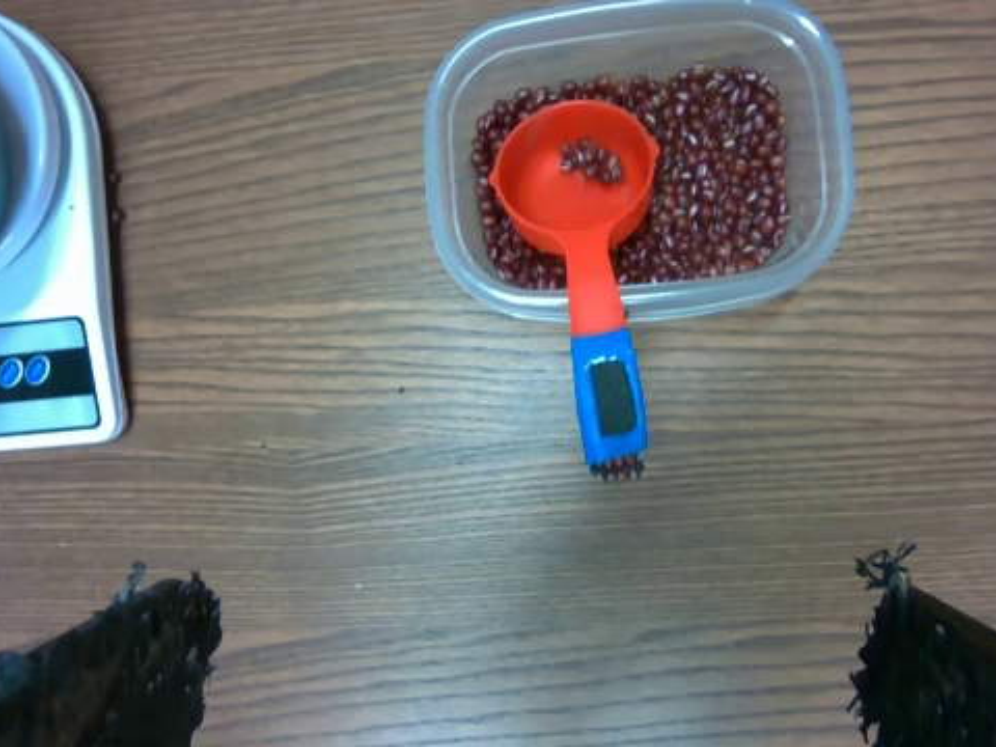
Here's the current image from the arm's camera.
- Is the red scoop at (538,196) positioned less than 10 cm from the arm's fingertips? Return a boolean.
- False
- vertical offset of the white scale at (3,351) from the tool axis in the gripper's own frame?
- The gripper's vertical error to the white scale at (3,351), expressed in its own frame, is 2.2 in down.
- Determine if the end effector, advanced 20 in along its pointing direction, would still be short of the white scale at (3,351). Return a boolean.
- False
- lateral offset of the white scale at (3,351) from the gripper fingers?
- For the fingers to line up with the white scale at (3,351), the hand should shift 10.6 in to the left.
